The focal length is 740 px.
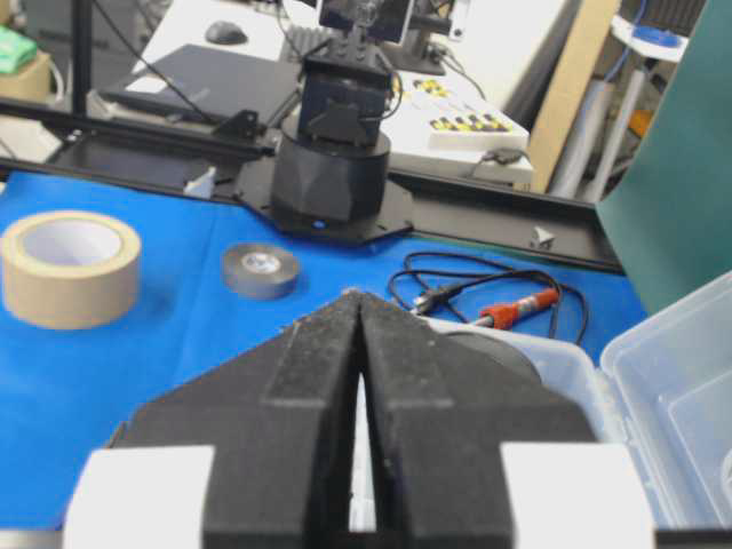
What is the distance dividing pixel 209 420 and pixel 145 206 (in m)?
0.691

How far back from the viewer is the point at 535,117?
2087 mm

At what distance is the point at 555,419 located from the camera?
90mm

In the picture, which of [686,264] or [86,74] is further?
[86,74]

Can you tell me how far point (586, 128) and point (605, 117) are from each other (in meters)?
0.083

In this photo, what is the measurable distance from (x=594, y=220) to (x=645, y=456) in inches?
19.79

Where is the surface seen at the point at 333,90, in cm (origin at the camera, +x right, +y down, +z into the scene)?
(-2.7, -18.3, 70.1)

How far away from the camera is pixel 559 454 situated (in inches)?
3.25

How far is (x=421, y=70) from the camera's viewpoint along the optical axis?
4.888ft

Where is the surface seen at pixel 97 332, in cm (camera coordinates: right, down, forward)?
(-20.0, 3.6, 56.4)

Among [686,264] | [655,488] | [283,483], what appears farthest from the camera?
[686,264]

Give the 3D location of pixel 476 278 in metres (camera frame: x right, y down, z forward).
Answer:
(0.116, -0.007, 0.748)

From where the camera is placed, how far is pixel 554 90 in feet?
6.919

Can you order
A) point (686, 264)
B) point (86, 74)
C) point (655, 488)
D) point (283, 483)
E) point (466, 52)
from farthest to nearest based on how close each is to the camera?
point (466, 52) > point (86, 74) > point (686, 264) > point (655, 488) > point (283, 483)

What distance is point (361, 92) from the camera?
2.296 ft

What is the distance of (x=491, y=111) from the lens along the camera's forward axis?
1322mm

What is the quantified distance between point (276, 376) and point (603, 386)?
0.463 metres

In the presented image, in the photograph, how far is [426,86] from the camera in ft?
4.558

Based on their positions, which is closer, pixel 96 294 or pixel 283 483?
pixel 283 483

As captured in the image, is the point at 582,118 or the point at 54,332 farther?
the point at 582,118

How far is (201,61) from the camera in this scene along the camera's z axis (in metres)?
1.239

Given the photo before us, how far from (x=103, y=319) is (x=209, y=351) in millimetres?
85

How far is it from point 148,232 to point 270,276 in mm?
140
